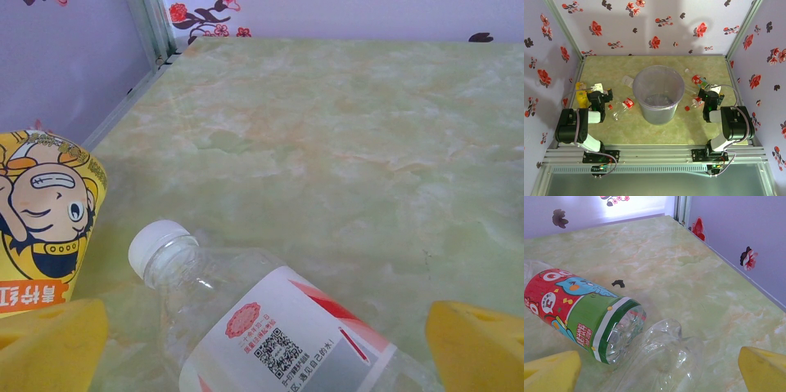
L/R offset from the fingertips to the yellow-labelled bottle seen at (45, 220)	4 inches to the left.
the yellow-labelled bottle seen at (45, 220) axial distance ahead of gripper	2 inches.
